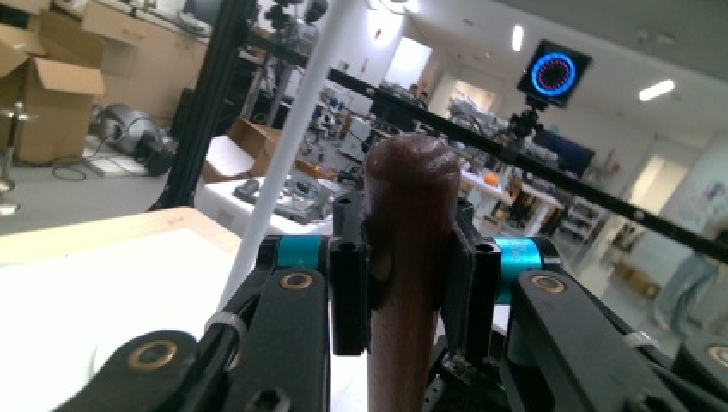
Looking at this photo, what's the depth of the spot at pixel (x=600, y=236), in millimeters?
4913 mm

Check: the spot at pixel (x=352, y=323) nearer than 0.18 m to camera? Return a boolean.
true

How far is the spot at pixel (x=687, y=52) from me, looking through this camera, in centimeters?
424.1 cm

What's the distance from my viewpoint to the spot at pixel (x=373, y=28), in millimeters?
4971 mm

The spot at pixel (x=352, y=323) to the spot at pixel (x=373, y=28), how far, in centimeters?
544.8 cm

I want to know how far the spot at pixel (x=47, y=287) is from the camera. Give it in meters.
0.412 m

